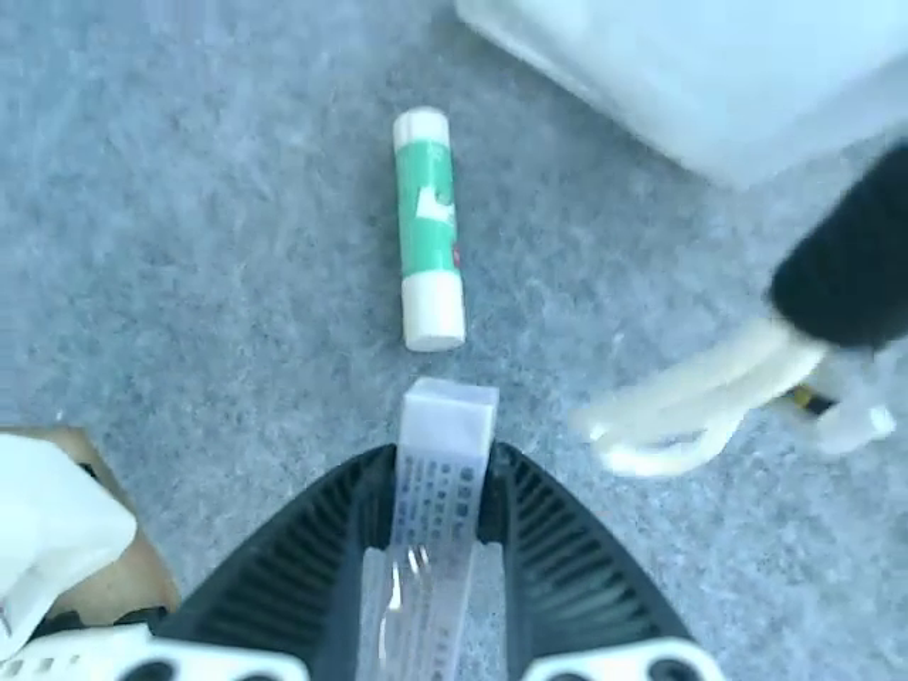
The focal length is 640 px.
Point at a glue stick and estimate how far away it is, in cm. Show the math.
Location: (430, 258)
Edges: (422, 108), (435, 350)
Apparent size = √((435 − 422)² + (350 − 108)²) = 242 px
True size ≈ 8.5 cm
Distance from the camera = focal length × true size / apparent size = 640 × 8.5 / 242 = 22.5 cm
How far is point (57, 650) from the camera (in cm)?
18.3
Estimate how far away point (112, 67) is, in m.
0.252
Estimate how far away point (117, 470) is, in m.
0.212
